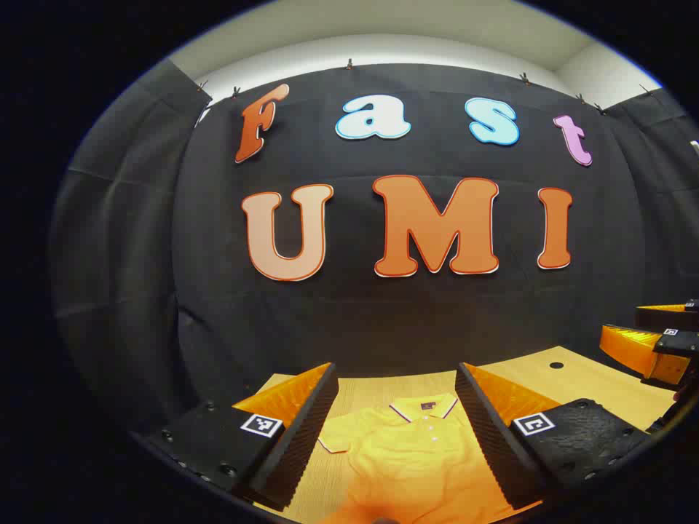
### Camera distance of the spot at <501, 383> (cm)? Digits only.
9.2

